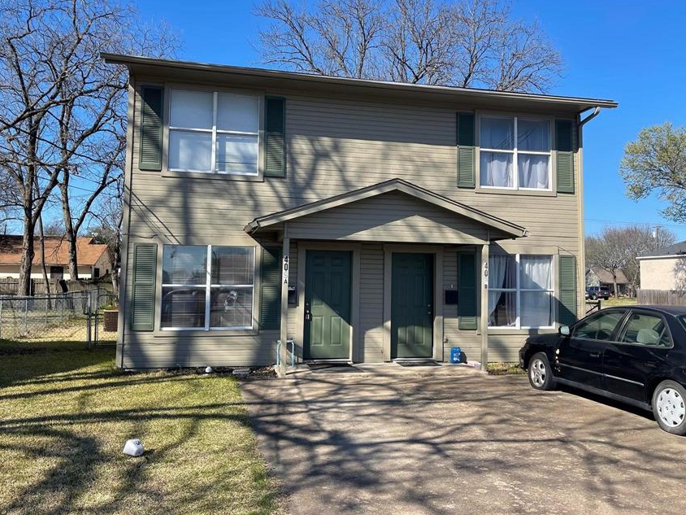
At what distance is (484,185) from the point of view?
35.3ft

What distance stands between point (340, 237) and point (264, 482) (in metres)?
4.94

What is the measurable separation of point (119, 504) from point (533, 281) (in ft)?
29.2

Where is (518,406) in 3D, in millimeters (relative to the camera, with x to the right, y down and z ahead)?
(2353, 1982, 7235)

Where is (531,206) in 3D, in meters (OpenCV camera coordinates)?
(3.83, -1.05, 10.86)

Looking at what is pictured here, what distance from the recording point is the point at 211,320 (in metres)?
9.66

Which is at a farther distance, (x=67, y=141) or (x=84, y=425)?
(x=67, y=141)

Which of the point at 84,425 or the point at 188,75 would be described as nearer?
the point at 84,425

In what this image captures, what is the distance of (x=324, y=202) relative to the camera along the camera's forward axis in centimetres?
866

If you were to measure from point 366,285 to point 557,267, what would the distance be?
13.2ft

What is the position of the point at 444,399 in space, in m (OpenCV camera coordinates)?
(1.43, 1.99, 7.64)

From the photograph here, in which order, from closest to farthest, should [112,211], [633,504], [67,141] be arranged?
1. [633,504]
2. [67,141]
3. [112,211]

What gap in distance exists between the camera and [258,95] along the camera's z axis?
986cm

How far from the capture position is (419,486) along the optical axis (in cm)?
454

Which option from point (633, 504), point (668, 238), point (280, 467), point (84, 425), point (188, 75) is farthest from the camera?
point (668, 238)

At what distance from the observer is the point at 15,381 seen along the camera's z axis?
8643mm

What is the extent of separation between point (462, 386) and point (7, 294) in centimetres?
2939

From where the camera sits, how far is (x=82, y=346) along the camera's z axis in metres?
13.3

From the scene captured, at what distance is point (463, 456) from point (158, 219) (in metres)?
6.62

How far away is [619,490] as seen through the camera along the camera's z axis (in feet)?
14.6

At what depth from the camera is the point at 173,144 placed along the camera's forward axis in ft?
31.5

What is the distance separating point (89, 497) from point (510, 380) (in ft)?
22.4

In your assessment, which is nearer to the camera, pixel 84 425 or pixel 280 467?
pixel 280 467
